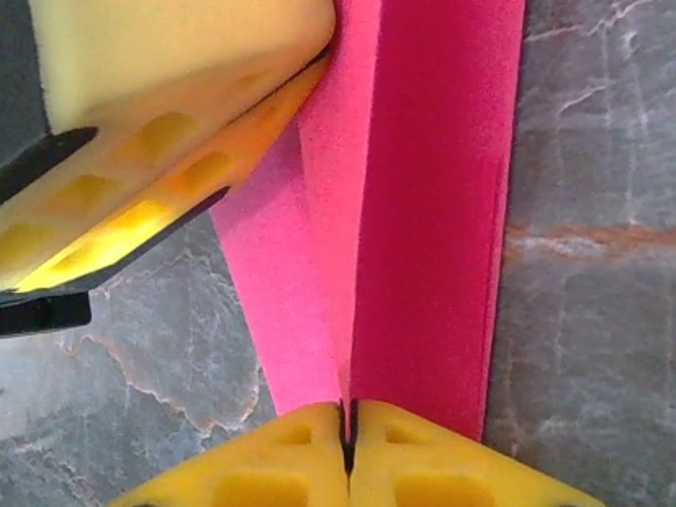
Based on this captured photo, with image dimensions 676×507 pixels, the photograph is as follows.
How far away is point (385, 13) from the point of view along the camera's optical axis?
0.08m

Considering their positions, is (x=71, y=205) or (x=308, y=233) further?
(x=308, y=233)

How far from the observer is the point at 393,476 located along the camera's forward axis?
7.3cm

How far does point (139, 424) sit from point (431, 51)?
0.13 meters

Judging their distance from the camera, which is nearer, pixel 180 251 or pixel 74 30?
pixel 74 30

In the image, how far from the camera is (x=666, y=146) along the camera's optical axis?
0.07 meters

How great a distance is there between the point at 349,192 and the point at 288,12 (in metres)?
0.03

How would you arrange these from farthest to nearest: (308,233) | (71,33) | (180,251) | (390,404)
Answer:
(180,251) → (308,233) → (390,404) → (71,33)

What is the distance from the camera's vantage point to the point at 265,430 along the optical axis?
0.274ft

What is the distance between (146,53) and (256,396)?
8.0 cm

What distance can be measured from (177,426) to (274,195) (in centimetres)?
6.6

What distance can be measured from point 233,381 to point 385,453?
69mm

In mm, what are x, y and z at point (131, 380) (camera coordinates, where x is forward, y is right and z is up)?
(178, -56, -34)

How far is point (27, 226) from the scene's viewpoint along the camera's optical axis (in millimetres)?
83

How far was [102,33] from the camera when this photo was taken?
7.0cm

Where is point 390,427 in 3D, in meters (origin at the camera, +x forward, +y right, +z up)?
(0.085, 0.007, -0.022)

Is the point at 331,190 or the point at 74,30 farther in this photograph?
the point at 331,190

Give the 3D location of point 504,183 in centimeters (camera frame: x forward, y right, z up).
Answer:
(8.8, 2.3, 1.0)

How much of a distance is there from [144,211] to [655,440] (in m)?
0.08

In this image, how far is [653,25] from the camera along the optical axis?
7.5cm

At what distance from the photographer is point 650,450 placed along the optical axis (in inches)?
2.90

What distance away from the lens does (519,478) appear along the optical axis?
7.2cm

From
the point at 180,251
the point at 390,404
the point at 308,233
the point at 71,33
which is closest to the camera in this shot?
the point at 71,33
